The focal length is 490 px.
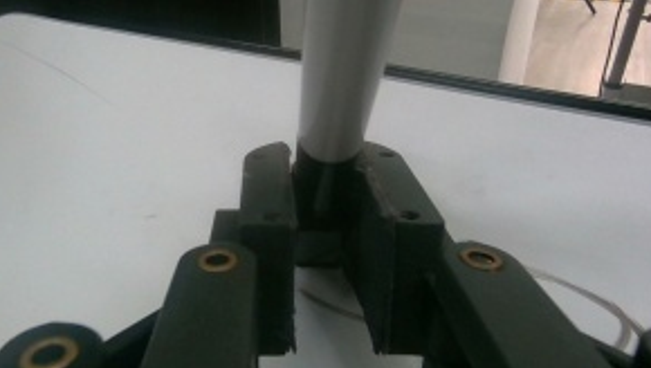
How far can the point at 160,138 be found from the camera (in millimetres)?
147

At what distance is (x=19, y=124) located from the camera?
0.559 feet

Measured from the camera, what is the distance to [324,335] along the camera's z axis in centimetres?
10.0

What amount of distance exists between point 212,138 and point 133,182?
29mm

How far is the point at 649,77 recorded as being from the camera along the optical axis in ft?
5.481

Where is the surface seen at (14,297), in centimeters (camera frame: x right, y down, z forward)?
(-9.5, 3.5, 14.2)

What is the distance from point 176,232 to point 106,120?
0.053m

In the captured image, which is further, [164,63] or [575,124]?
[164,63]

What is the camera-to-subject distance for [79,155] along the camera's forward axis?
155 mm

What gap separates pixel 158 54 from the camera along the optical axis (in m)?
0.160

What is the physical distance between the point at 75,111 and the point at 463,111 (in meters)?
0.129

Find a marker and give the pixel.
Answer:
(344,57)

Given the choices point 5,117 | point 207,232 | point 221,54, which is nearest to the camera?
point 207,232

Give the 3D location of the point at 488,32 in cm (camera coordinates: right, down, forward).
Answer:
(47.5, -44.8, 146.6)

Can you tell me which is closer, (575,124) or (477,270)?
(477,270)

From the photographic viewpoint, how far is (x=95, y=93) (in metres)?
0.164

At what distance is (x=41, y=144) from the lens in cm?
16.3

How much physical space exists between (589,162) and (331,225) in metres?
0.059
